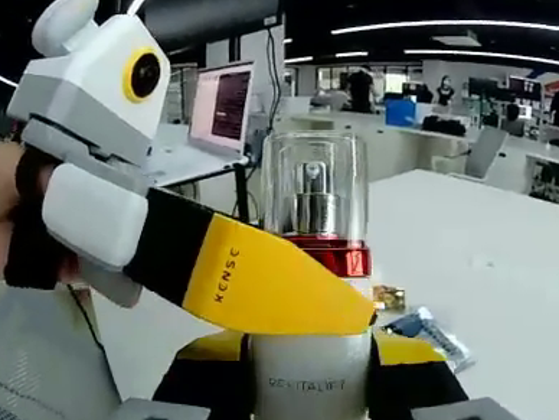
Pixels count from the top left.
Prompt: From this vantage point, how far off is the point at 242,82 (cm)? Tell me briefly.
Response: It's roughly 70.3 cm from the lens.

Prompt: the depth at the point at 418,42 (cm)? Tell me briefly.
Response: Depth: 471.9 cm.

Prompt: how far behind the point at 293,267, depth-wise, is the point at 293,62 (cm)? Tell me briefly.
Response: Around 526.0 cm deeper.

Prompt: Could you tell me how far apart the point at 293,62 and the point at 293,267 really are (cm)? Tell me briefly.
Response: 596.7 cm

